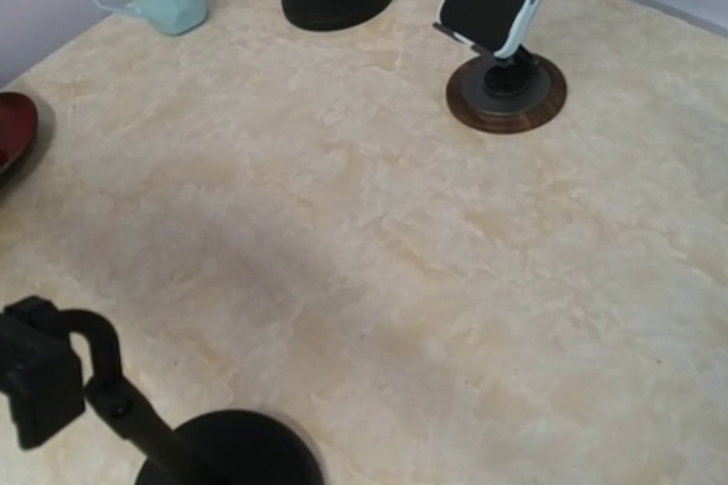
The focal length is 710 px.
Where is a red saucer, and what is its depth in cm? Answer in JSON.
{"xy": [6, 132], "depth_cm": 67.1}
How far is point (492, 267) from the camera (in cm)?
44.6
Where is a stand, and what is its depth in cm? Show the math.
Location: (499, 97)
Edge pixels: (447, 104), (565, 81)
Apparent span = √((565 − 447)² + (104 − 81)²) = 120 px
Physical span ≈ 9.4 cm
Depth = focal length × physical span / apparent span = 710 × 9.4 / 120 = 55.6 cm
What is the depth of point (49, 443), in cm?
43.7
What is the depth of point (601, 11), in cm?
58.4
